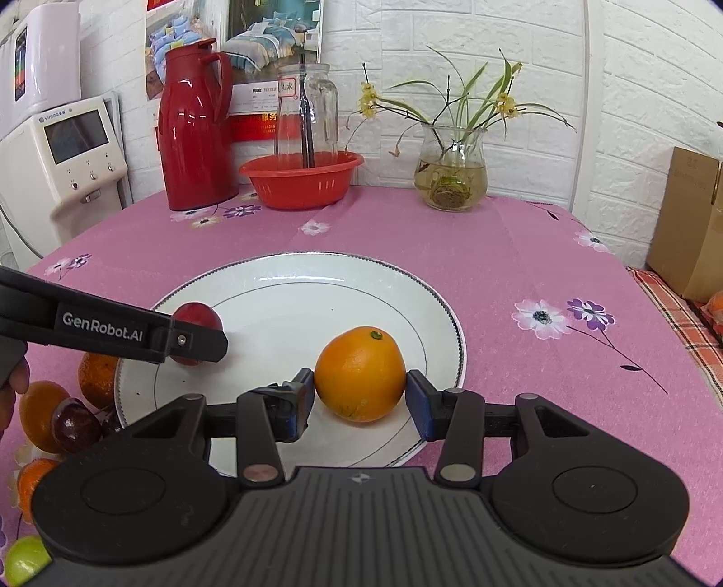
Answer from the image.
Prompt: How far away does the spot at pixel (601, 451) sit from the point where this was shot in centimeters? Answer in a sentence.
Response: The depth is 5.3 cm.

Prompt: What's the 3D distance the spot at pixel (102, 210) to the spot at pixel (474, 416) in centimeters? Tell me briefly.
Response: Approximately 85.7 cm.

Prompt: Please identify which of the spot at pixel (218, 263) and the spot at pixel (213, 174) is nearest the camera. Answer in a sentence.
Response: The spot at pixel (218, 263) is closer to the camera.

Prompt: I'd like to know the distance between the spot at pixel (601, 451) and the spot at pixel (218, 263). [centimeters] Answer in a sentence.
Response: It's about 34.7 cm.

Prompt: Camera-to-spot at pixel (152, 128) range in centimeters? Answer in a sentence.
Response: It's roughly 56.7 cm from the lens.

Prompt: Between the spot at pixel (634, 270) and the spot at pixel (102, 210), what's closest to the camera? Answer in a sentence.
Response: The spot at pixel (634, 270) is closer to the camera.

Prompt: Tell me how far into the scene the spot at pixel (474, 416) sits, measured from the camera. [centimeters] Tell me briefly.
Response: Roughly 7.9 cm from the viewpoint.

